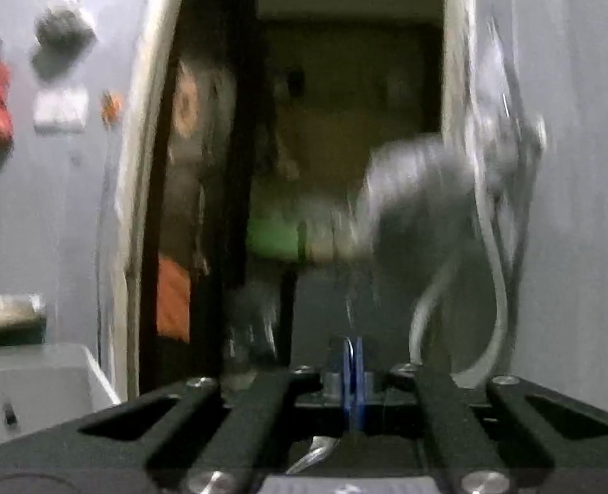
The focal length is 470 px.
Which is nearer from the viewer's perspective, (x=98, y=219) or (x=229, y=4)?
(x=98, y=219)

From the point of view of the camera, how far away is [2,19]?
3.576 ft

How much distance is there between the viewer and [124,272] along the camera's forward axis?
3.376ft

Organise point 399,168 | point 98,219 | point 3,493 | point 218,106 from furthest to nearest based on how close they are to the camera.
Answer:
point 218,106, point 98,219, point 399,168, point 3,493

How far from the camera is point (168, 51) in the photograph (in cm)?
107.4

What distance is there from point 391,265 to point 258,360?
1.224 meters

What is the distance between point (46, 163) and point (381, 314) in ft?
3.222

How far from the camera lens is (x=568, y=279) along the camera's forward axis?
58.6 centimetres

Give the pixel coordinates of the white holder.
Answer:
[4, 403]

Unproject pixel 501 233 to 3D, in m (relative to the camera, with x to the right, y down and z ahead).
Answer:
(0.389, -0.026, 0.869)

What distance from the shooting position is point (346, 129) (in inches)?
87.43

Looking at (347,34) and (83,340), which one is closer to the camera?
(83,340)

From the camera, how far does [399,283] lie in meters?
0.824

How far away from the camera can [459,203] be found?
752mm

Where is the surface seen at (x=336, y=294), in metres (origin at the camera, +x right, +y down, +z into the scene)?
(0.090, 0.135, 1.313)

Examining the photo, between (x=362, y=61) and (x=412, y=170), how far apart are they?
168.6 cm

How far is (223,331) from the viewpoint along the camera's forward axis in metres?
1.838

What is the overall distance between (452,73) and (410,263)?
45.2cm
